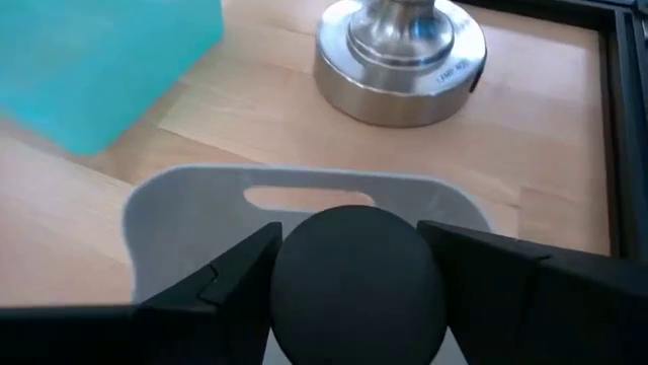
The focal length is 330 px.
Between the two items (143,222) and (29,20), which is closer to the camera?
(143,222)

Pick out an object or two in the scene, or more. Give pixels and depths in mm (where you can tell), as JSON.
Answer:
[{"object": "grey tray", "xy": [204, 198]}, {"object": "black cap", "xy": [356, 279], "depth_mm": 79}]

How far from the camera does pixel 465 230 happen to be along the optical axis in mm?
88

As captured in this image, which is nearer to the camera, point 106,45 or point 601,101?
point 106,45

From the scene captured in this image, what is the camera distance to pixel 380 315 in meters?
0.07

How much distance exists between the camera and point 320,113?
0.25 meters

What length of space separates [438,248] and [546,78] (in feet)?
0.84

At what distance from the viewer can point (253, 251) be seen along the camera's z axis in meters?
0.08

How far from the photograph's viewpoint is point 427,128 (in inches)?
9.58

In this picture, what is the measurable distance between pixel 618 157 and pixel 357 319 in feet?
0.80

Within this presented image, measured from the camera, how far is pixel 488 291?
0.224ft

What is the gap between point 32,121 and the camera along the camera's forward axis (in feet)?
0.64

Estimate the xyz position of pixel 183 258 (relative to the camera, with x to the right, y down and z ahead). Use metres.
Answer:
(-0.063, 0.034, 0.147)

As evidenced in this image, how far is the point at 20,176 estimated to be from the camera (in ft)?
0.74

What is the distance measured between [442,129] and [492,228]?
8.1 cm

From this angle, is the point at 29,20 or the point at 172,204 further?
the point at 29,20

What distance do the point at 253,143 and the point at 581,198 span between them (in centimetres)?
22.4

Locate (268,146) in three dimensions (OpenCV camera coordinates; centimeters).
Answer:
(-3.9, -2.6, 23.6)
